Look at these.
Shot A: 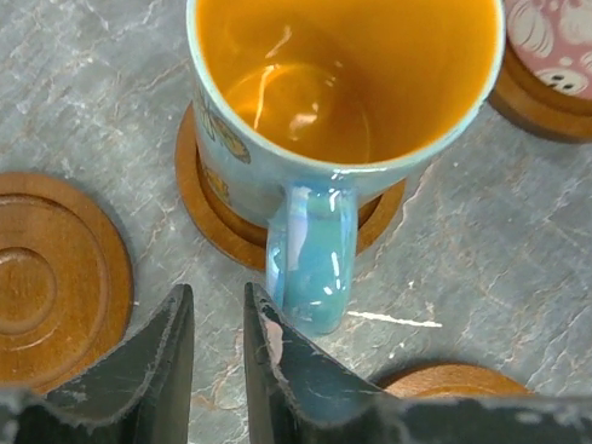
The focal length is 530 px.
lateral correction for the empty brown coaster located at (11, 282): Left.
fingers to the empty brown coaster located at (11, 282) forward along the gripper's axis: 0.06 m.
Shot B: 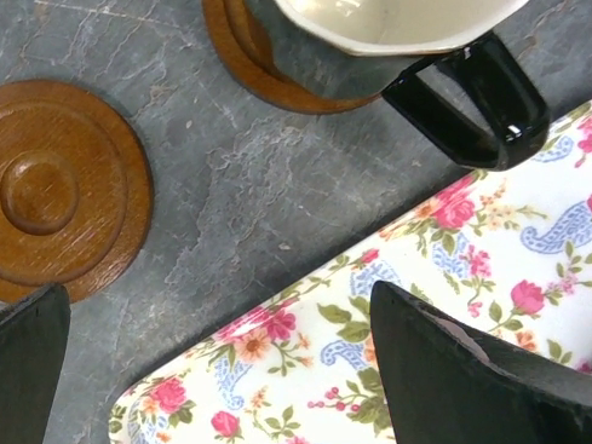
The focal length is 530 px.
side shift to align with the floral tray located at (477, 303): Right by 0.12 m.
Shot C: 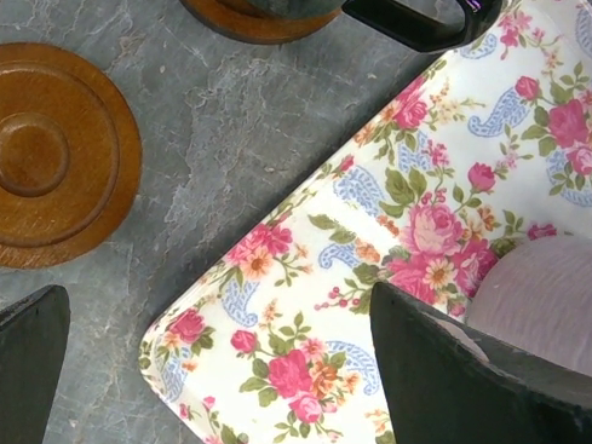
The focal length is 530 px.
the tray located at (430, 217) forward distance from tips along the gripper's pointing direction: 0.10 m.
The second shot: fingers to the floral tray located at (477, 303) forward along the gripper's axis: 0.05 m.
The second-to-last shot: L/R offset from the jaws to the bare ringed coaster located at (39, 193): Left by 0.09 m.
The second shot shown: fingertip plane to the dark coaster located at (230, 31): 0.14 m.
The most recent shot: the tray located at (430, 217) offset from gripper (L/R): Right by 0.11 m.
